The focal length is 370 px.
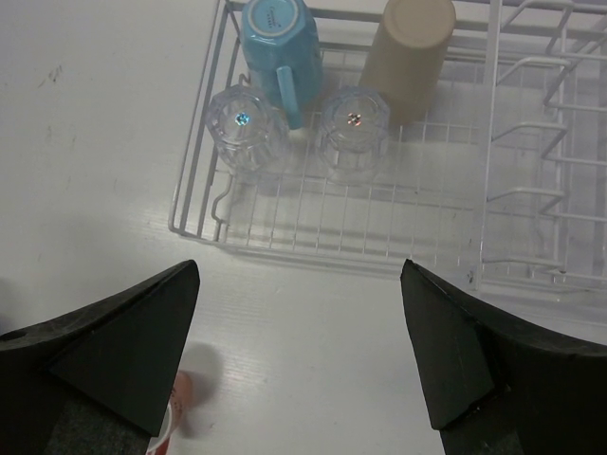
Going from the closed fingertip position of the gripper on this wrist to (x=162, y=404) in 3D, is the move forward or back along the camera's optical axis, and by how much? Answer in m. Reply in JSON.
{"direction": "back", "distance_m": 0.032}

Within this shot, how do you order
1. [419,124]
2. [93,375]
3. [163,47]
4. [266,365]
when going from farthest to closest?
[163,47]
[419,124]
[266,365]
[93,375]

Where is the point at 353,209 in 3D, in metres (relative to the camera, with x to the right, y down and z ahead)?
(0.053, -0.020, 0.467)

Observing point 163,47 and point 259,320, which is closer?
point 259,320

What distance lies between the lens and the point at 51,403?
69mm

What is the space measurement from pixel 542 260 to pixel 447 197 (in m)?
0.13

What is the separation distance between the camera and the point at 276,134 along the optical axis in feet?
1.23

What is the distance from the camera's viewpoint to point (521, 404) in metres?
0.06

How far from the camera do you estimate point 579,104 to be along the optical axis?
18.43 inches

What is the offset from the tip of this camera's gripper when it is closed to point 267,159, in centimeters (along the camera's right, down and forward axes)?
(-4.0, -8.7, 24.0)

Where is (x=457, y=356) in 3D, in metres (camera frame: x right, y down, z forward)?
(0.036, 0.032, 0.091)

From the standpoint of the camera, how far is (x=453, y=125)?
1.547 feet

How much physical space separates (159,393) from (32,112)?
562 mm

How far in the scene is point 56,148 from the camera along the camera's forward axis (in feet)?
1.65

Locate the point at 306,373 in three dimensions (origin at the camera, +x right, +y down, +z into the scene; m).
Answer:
(-0.005, 0.177, 0.442)

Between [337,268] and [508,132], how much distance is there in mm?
279

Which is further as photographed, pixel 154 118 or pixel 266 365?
pixel 154 118

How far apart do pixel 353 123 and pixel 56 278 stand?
0.42 m

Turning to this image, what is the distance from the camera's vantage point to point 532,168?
46.2cm

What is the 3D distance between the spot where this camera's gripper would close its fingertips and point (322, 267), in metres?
0.31

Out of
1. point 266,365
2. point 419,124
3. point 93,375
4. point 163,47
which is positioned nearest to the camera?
point 93,375

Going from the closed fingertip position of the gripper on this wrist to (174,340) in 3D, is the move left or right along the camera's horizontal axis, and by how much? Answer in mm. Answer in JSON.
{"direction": "left", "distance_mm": 41}

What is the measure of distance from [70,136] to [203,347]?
1.110ft

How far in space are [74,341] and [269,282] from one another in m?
0.39

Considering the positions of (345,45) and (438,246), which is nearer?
(438,246)

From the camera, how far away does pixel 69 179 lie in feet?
1.62

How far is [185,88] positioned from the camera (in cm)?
50.4
